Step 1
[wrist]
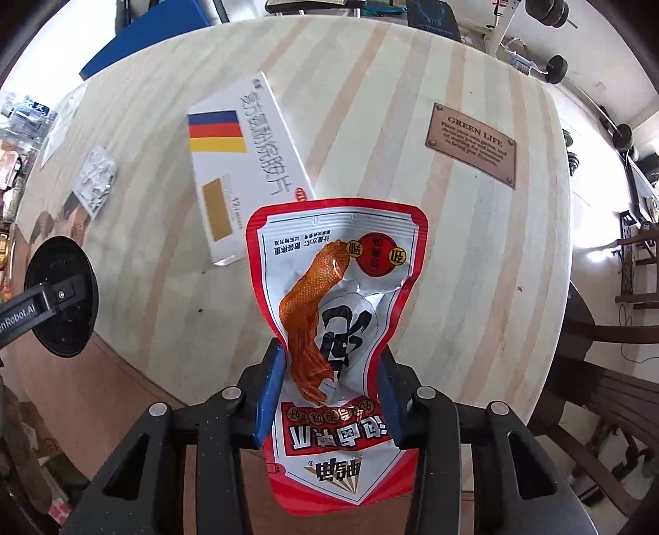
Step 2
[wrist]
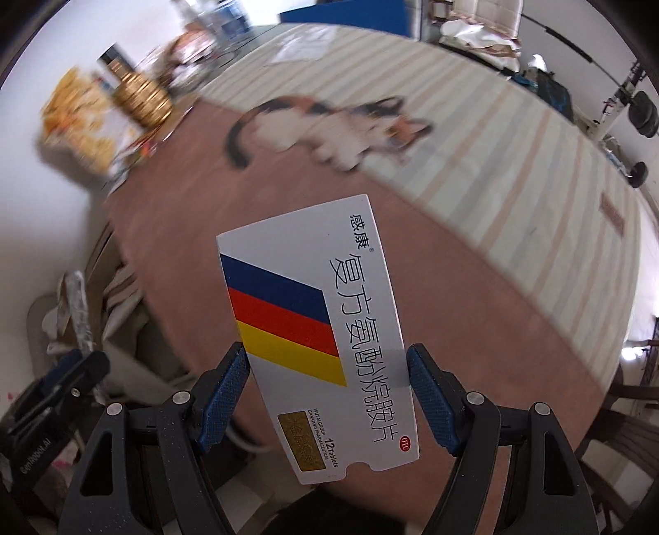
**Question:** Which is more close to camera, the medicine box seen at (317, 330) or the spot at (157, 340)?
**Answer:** medicine box seen at (317, 330)

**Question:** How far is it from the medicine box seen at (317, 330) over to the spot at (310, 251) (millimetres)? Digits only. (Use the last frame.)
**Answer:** 34

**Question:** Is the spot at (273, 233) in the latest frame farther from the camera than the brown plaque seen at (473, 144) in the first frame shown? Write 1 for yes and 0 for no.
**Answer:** 0

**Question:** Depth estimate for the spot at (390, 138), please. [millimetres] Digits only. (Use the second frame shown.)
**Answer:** 282

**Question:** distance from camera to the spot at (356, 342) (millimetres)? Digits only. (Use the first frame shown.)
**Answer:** 106

